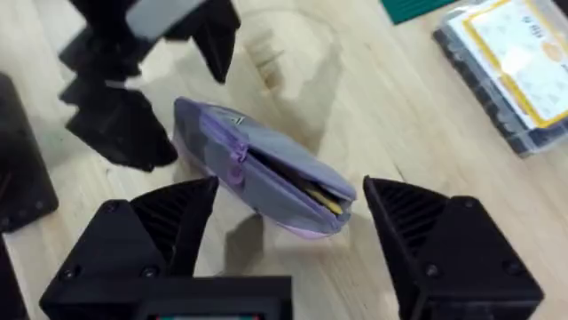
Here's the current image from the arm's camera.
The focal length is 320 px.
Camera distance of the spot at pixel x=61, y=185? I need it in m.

0.393 m from the camera.

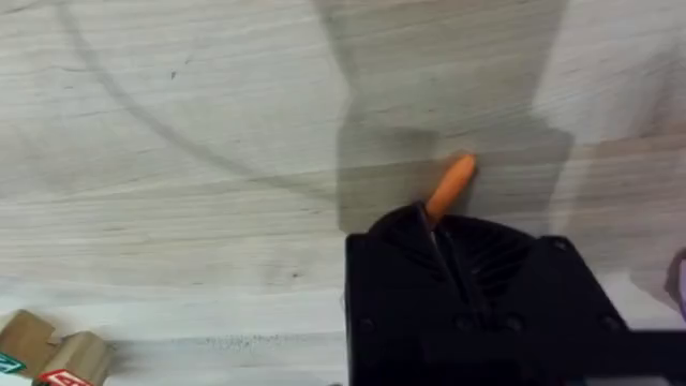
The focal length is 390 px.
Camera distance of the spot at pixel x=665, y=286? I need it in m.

0.226 m from the camera.

